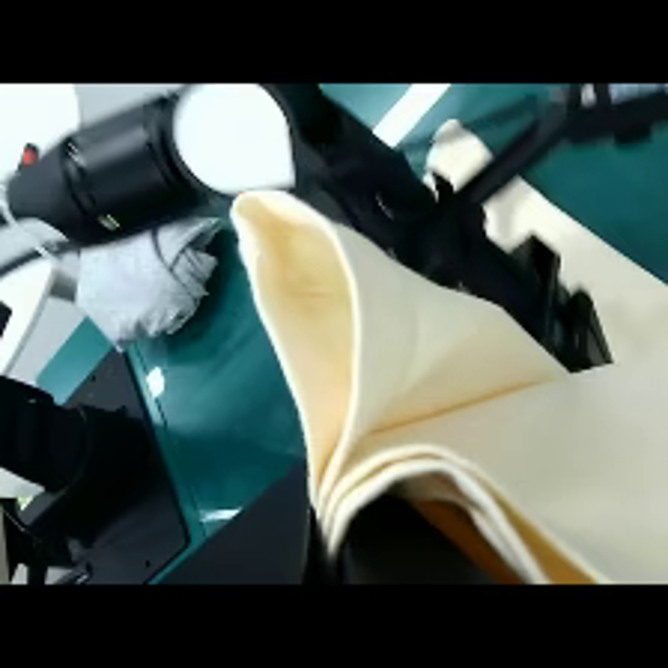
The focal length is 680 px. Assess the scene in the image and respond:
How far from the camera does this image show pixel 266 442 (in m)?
0.621

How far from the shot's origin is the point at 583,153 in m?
0.481

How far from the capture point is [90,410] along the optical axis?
27.71 inches

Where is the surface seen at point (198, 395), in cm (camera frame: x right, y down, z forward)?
(-9.4, 2.5, 70.1)

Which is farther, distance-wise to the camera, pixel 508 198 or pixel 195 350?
pixel 195 350

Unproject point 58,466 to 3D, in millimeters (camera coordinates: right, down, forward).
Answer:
(-225, 93, 664)

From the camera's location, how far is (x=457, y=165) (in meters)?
0.542

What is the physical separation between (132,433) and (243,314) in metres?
0.176

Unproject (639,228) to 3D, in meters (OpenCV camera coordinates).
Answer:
(0.225, -0.092, 0.441)

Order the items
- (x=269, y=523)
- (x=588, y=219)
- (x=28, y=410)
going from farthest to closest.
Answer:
(x=28, y=410) > (x=588, y=219) > (x=269, y=523)

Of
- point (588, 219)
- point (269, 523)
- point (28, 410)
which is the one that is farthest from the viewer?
point (28, 410)

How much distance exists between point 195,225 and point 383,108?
8.65 inches

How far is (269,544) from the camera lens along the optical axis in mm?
115

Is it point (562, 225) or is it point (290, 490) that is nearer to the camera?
point (290, 490)

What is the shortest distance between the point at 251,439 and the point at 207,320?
152 millimetres

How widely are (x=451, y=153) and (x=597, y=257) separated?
15.8 cm

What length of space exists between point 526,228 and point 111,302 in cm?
42.9

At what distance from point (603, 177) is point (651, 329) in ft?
0.384

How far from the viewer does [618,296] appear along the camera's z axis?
43.7 centimetres

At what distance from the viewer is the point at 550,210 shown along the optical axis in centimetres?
48.4

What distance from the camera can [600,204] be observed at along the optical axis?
1.517 feet

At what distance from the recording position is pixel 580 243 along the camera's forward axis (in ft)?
1.518
